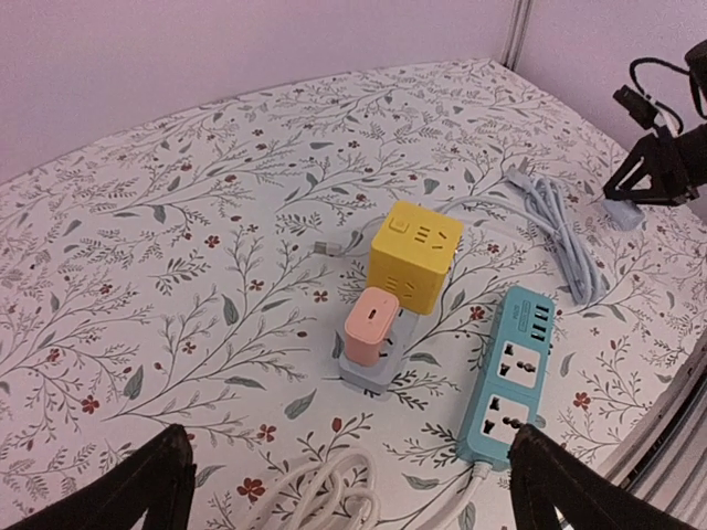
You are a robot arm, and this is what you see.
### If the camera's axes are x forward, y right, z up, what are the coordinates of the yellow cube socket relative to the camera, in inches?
(10.7, 1.8, 0.3)

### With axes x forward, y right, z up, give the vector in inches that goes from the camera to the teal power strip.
(10.1, 4.7, -4.0)

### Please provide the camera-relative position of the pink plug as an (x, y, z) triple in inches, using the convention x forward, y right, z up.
(10.0, 0.6, -1.6)

